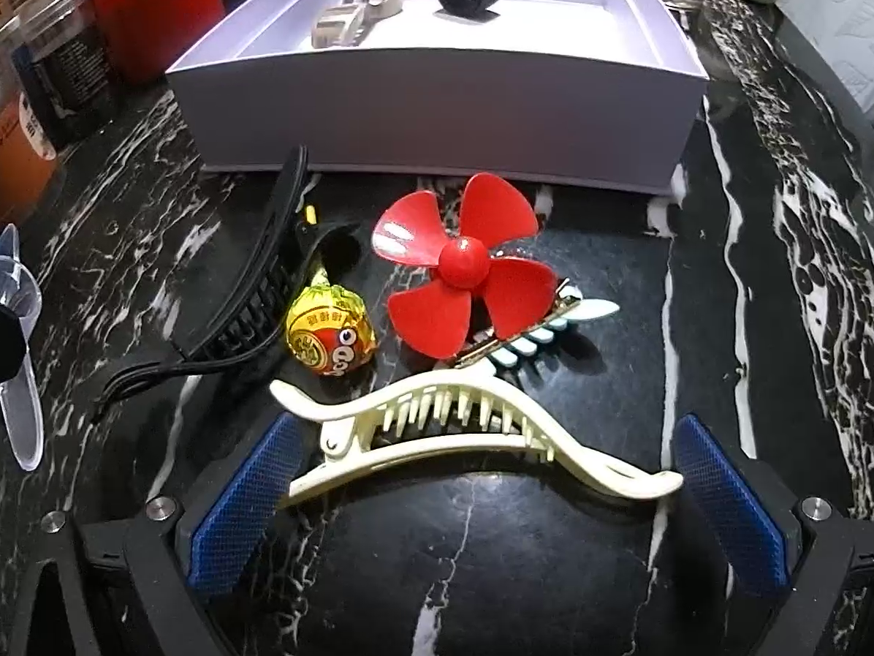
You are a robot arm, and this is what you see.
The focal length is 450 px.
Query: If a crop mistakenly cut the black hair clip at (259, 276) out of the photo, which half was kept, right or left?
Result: Right.
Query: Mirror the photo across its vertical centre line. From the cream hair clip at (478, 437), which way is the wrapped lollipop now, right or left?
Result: Right.
